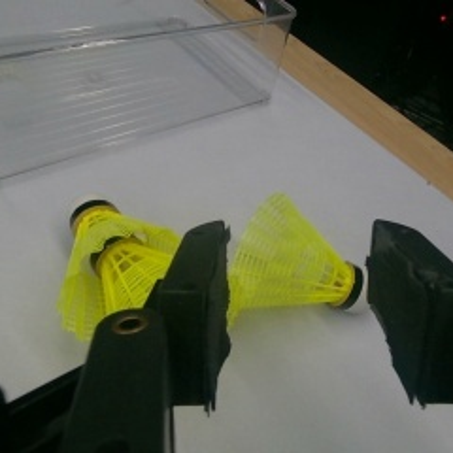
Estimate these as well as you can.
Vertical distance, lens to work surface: 20.0 cm.
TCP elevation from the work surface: 11.4 cm.
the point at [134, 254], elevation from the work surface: 4.3 cm.
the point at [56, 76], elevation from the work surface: 6.4 cm.
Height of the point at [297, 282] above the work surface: 2.5 cm.
